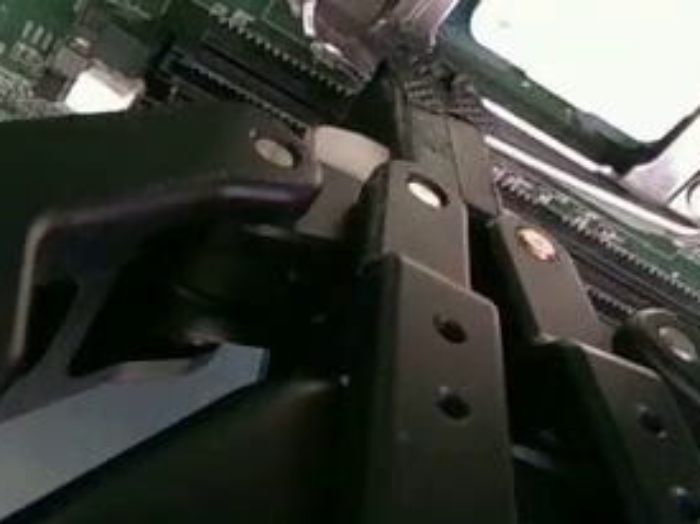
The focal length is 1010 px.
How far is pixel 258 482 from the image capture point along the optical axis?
0.08 metres

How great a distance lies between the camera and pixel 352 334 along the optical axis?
0.306 feet

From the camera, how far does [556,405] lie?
0.10 meters

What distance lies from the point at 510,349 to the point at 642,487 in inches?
1.04

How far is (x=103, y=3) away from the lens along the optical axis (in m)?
0.16

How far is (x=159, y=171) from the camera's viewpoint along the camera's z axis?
0.10m

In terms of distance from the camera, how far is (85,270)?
0.300ft

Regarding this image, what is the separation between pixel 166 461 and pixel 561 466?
3.8cm

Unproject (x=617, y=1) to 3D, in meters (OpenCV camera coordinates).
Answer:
(0.039, -0.038, 0.144)

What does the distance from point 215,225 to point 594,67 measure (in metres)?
0.07

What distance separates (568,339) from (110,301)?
4.8cm

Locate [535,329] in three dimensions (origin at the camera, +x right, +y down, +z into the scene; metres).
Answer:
(0.019, 0.007, 0.107)

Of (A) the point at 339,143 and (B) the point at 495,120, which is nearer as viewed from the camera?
(A) the point at 339,143

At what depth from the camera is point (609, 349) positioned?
0.11 m

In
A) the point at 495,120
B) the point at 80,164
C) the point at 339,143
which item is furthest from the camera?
the point at 495,120

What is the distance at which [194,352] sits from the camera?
0.357 ft

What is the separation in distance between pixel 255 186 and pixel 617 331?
0.05 m

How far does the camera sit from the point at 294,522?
7.5 centimetres

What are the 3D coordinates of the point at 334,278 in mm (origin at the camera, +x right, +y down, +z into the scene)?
(-2, 2, 113)

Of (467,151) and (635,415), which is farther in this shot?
(467,151)

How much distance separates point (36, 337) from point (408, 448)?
3.7cm

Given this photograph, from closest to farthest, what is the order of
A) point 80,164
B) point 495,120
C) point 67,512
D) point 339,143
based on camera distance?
point 67,512
point 80,164
point 339,143
point 495,120

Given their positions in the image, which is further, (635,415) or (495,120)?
(495,120)
